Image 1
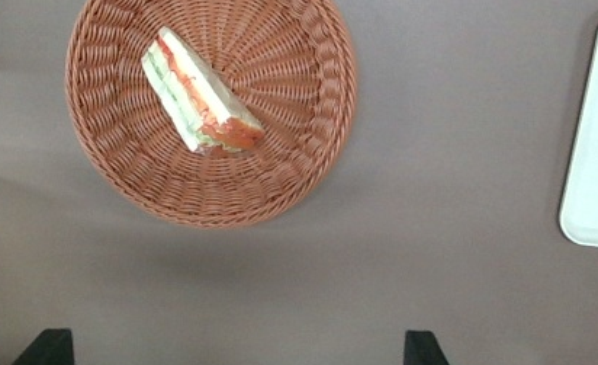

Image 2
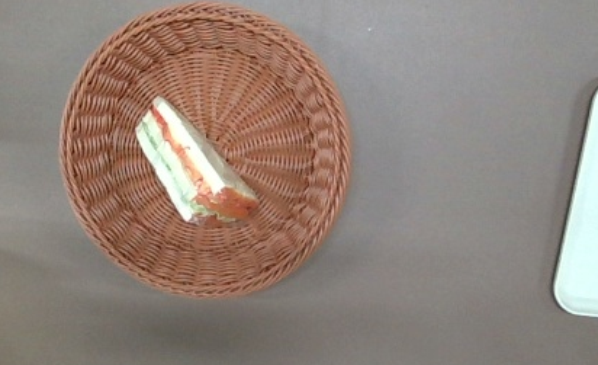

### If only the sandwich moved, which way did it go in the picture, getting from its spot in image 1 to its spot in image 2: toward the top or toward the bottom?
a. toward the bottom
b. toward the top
a.

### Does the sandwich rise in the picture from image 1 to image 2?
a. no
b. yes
a.

